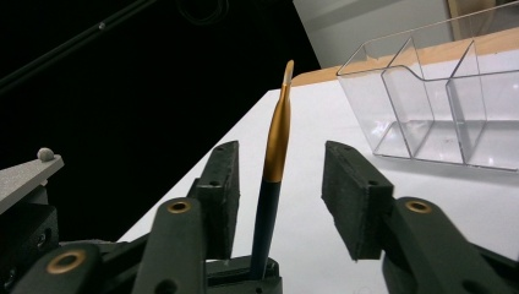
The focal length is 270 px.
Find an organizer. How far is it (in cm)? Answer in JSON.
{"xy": [422, 85], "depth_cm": 18.8}
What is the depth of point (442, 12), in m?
1.154
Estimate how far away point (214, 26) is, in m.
1.271
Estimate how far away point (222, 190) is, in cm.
7.5
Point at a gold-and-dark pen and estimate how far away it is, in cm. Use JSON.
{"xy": [279, 124], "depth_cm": 8.9}
